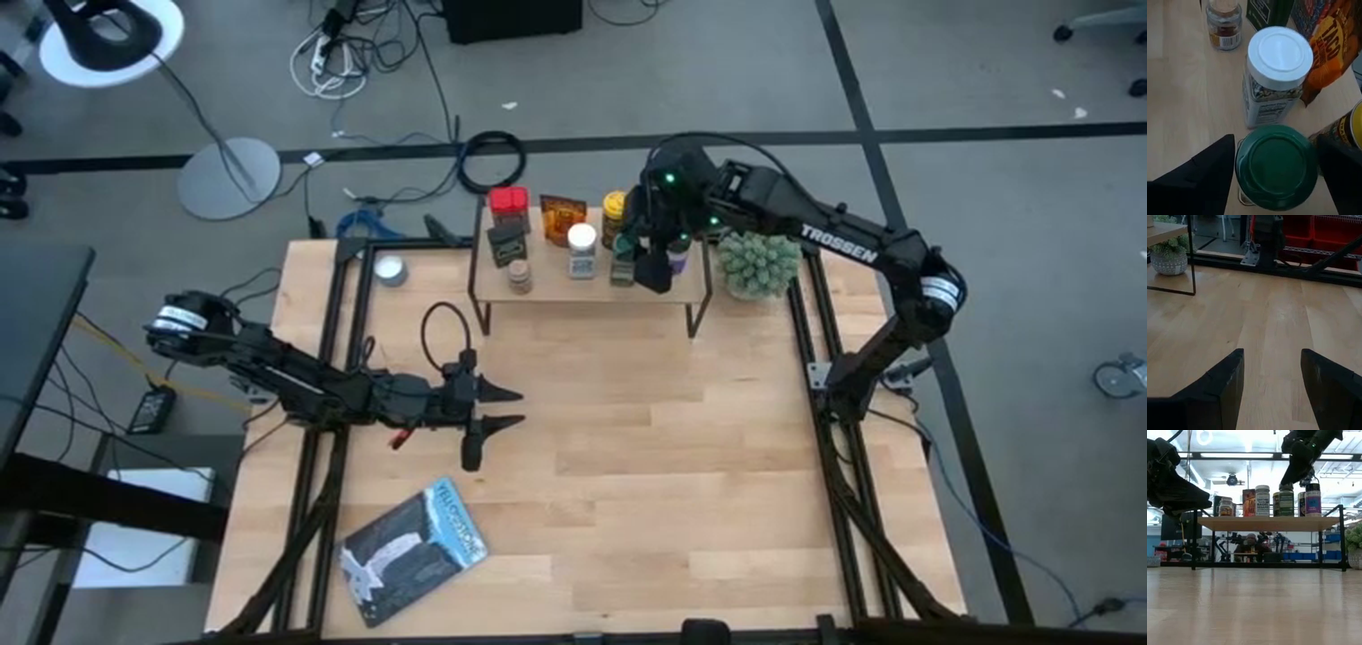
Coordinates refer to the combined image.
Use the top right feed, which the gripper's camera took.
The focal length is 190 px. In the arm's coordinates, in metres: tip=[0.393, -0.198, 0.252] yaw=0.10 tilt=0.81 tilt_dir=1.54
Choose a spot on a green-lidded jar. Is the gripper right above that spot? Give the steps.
Green-lidded jar: pixel (1276, 167)
Going straight down, the gripper lands at: (1277, 140)
Gap right in the image ≈ -0.006 m
Gap up in the image ≈ -0.018 m
Image right, in the arm's axes = (cos(yaw), sin(yaw)) = (cos(0.10), sin(0.10)) = (0.995, 0.100)
Image up, in the arm's axes = (-sin(yaw), cos(yaw)) = (-0.100, 0.995)
Move = gap right · image right + gap up · image up = -0.006 · (0.995, 0.100) + (-0.018) · (-0.100, 0.995) = (-0.004, -0.019) m
Target = tip + move = (0.393, -0.198) + (-0.004, -0.019) = (0.389, -0.217) m
Distance to move = √((-0.004)² + (-0.019)²) = 0.019 m
Lined up (within 0.02 m)? 0.019 < 0.02, so yes
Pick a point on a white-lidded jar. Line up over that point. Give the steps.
White-lidded jar: pixel (1279, 59)
Going straight down, the gripper lands at: (1277, 140)
Gap right in the image ≈ 0.003 m
Gap up in the image ≈ 0.055 m
Image right, in the arm's axes = (cos(yaw), sin(yaw)) = (cos(0.10), sin(0.10)) = (0.995, 0.100)
Image up, in the arm's axes = (-sin(yaw), cos(yaw)) = (-0.100, 0.995)
Move = gap right · image right + gap up · image up = 0.003 · (0.995, 0.100) + 0.055 · (-0.100, 0.995) = (-0.003, 0.055) m
Target = tip + move = (0.393, -0.198) + (-0.003, 0.055) = (0.390, -0.143) m
Distance to move = √((-0.003)² + 0.055²) = 0.055 m
Lined up before moving (within 0.02 m)? 0.055 ≥ 0.02, so no
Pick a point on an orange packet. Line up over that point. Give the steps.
Orange packet: pixel (1335, 41)
Going straight down, the gripper lands at: (1277, 140)
Gap right in the image ≈ 0.060 m
Gap up in the image ≈ 0.097 m
Image right, in the arm's axes = (cos(yaw), sin(yaw)) = (cos(0.10), sin(0.10)) = (0.995, 0.100)
Image up, in the arm's axes = (-sin(yaw), cos(yaw)) = (-0.100, 0.995)
Move = gap right · image right + gap up · image up = 0.060 · (0.995, 0.100) + 0.097 · (-0.100, 0.995) = (0.050, 0.103) m
Target = tip + move = (0.393, -0.198) + (0.050, 0.103) = (0.443, -0.095) m
Distance to move = √(0.050² + 0.103²) = 0.114 m
Lined up before moving (within 0.02 m)? 0.114 ≥ 0.02, so no
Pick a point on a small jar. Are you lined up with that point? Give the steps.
Small jar: pixel (1224, 24)
Going straight down, the gripper lands at: (1277, 140)
Gap right in the image ≈ -0.042 m
Gap up in the image ≈ 0.144 m
Image right, in the arm's axes = (cos(yaw), sin(yaw)) = (cos(0.10), sin(0.10)) = (0.995, 0.100)
Image up, in the arm's axes = (-sin(yaw), cos(yaw)) = (-0.100, 0.995)
Move = gap right · image right + gap up · image up = -0.042 · (0.995, 0.100) + 0.144 · (-0.100, 0.995) = (-0.056, 0.139) m
Target = tip + move = (0.393, -0.198) + (-0.056, 0.139) = (0.337, -0.059) m
Distance to move = √((-0.056)² + 0.139²) = 0.150 m
Lined up (within 0.02 m)? 0.150 ≥ 0.02, so no
